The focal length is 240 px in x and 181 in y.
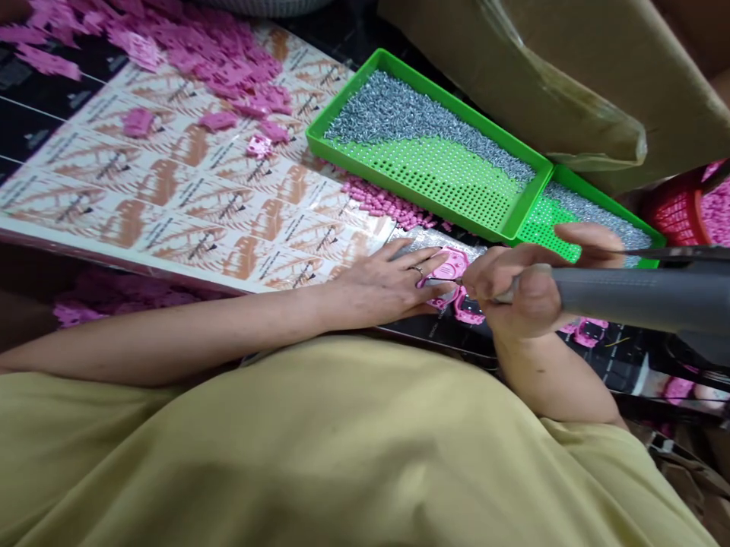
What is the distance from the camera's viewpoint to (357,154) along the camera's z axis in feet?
0.828

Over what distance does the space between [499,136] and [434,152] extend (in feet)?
0.266

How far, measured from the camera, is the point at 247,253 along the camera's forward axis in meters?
0.247

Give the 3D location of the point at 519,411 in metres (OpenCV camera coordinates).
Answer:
(0.123, 0.146, 0.174)

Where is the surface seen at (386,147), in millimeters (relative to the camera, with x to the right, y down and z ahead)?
(24, -176, 254)

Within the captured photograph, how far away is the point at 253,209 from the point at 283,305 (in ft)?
0.415

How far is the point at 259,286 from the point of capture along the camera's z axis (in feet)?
0.812

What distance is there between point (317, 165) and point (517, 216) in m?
0.244

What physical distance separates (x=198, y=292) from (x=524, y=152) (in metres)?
0.399

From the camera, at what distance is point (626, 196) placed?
1.066ft

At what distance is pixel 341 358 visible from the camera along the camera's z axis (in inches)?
7.99

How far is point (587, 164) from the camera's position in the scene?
0.233 metres

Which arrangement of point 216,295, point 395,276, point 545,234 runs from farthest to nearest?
point 545,234
point 216,295
point 395,276

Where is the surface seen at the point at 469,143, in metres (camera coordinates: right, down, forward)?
(0.123, -0.202, 0.264)

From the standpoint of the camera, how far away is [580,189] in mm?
276

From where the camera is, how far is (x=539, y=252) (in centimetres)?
12.3

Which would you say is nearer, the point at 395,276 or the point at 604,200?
the point at 395,276

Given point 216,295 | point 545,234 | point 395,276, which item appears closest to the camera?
point 395,276

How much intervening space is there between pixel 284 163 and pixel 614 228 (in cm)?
43.9

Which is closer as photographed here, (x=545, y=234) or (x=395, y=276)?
(x=395, y=276)

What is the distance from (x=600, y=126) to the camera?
208 millimetres

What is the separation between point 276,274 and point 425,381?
183 mm
